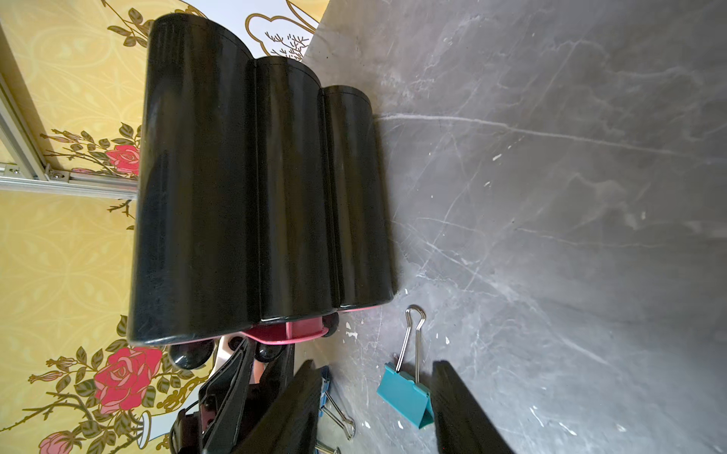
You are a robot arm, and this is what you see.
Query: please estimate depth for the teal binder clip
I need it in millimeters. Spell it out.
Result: two hundred seventeen millimetres
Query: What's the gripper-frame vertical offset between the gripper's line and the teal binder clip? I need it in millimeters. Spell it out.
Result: down one hundred twenty-five millimetres
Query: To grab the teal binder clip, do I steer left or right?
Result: right
